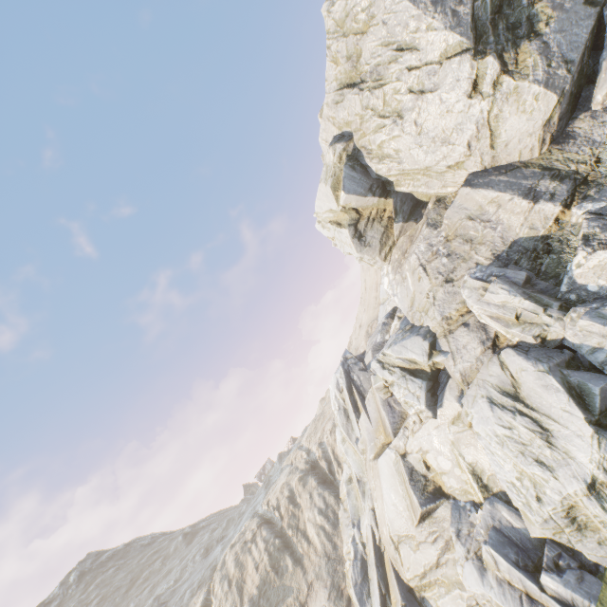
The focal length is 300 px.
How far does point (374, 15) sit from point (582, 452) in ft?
68.9

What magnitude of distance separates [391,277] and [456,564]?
655 inches

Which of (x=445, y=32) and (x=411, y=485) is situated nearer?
(x=445, y=32)

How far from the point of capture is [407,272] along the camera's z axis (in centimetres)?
2034

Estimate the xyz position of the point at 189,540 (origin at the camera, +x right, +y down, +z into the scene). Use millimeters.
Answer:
(-26948, 55796, 71562)

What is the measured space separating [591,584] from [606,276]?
956cm

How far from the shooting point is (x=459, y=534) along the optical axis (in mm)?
13062

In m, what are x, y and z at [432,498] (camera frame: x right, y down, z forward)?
(6.44, 9.69, 15.09)

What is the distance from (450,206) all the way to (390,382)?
10.8 meters

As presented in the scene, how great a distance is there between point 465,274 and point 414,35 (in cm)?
1176

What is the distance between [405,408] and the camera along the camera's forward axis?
18.2 m

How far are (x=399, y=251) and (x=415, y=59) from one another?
11.1 m

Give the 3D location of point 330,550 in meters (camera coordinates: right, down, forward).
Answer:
(2.12, 19.38, 23.81)

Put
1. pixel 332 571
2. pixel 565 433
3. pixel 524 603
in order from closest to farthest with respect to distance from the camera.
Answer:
pixel 565 433 < pixel 524 603 < pixel 332 571

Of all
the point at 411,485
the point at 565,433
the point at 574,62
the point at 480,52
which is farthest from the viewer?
the point at 411,485

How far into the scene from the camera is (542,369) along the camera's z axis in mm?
10570

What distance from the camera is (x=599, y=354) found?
976cm

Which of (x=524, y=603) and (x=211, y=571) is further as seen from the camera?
(x=211, y=571)

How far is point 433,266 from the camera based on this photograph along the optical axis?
17.7m

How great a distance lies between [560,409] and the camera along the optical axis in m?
9.66

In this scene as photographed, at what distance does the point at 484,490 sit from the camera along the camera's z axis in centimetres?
1294

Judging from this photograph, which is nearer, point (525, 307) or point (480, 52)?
point (525, 307)

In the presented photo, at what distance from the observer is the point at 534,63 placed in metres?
12.2
